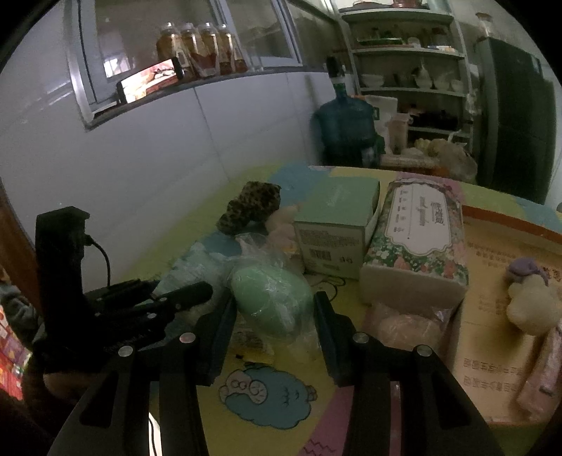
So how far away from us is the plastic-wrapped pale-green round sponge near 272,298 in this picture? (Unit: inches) Approximately 3.9 inches.
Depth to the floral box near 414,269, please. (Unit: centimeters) Approximately 12.1 centimeters.
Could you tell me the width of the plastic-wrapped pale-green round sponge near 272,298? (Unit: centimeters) Approximately 4.0 centimeters.
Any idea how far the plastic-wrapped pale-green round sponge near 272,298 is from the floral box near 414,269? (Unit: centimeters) Approximately 9.6 centimeters.
